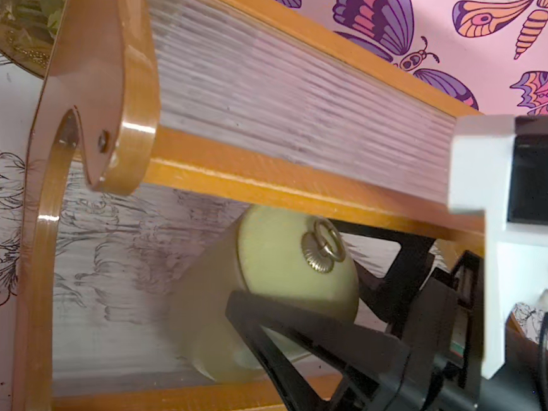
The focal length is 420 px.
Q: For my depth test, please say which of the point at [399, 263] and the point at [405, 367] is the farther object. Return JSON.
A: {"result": "point at [399, 263]"}
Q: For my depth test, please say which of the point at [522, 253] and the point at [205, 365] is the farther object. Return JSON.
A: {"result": "point at [205, 365]"}
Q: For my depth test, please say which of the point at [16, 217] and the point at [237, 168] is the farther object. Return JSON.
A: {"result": "point at [16, 217]"}
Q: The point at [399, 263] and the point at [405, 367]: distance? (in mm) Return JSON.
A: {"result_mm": 97}
